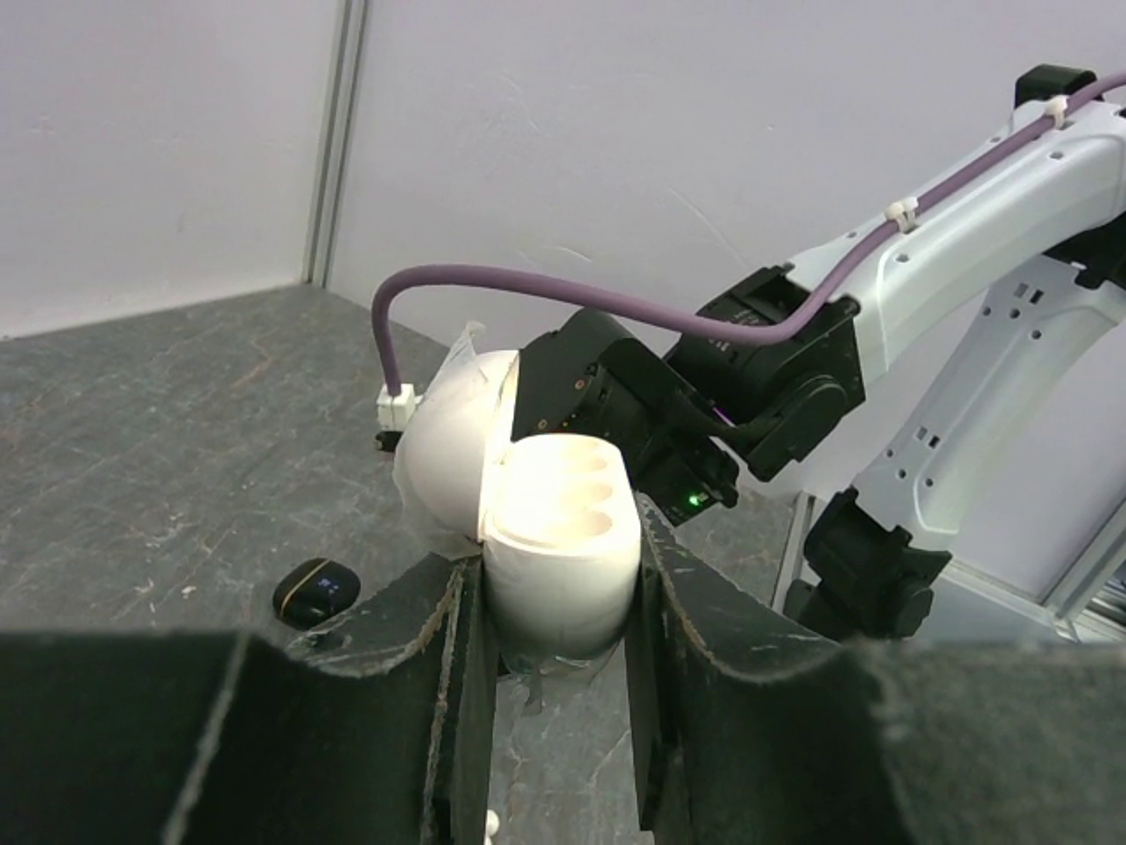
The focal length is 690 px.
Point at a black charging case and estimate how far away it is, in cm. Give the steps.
Pixel: (319, 590)
Opposite edges: (275, 614), (351, 571)
Span in pixels = √((351 − 275)² + (614 − 571)²) = 87 px
Actual span ≈ 5.4 cm
Depth = focal length × actual span ÷ span in pixels = 690 × 5.4 ÷ 87 = 42.8 cm
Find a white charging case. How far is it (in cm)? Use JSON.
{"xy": [567, 530], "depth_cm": 10.3}
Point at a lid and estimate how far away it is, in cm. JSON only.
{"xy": [444, 462], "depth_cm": 11.3}
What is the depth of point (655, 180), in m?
0.779
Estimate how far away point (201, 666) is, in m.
0.033
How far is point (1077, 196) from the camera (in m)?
0.335
